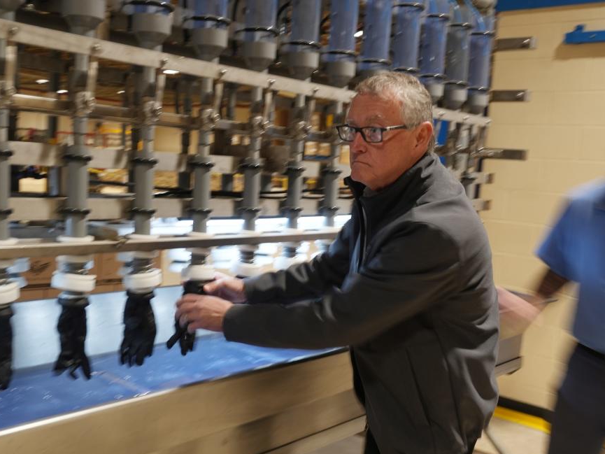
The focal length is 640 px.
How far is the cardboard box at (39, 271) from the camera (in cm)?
230.9
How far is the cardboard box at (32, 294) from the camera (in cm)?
220.5
